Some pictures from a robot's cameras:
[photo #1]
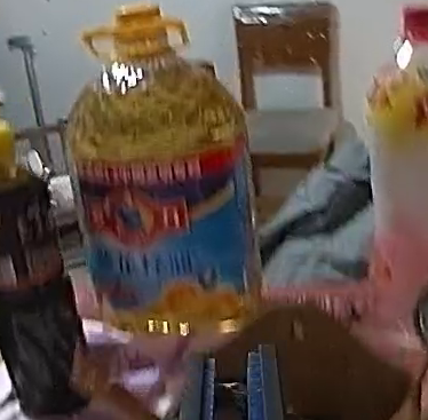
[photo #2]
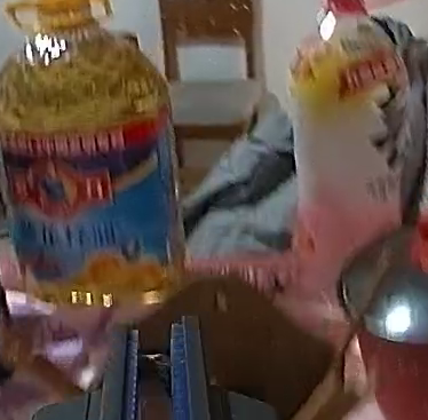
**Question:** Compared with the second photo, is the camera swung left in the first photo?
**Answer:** yes

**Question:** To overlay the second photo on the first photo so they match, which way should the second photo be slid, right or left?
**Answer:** right

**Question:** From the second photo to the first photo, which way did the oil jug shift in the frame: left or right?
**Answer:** right

